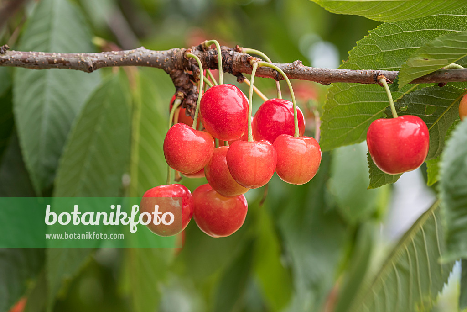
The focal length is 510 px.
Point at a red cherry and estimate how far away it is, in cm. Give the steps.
Pixel: (398, 143)
Endpoints: (368, 148), (429, 138)
Apparent span = √((429 - 368)² + (148 - 138)²) = 62 px
True span ≈ 2.2 cm
Depth = focal length × true span / apparent span = 510 × 2.2 / 62 = 18.1 cm
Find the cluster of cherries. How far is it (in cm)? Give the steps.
Pixel: (232, 158)
Endpoints: (148, 224), (300, 112)
Apparent span = √((300 - 148)² + (224 - 112)²) = 189 px
True span ≈ 7.1 cm
Depth = focal length × true span / apparent span = 510 × 7.1 / 189 = 19.2 cm
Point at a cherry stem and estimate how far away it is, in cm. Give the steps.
Pixel: (170, 119)
Endpoints: (168, 183), (176, 97)
Apparent span = √((176 - 168)² + (183 - 97)²) = 86 px
True span ≈ 3.6 cm
Depth = focal length × true span / apparent span = 510 × 3.6 / 86 = 21.3 cm
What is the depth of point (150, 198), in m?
0.204
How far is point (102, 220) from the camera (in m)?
0.292
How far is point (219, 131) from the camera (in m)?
0.190
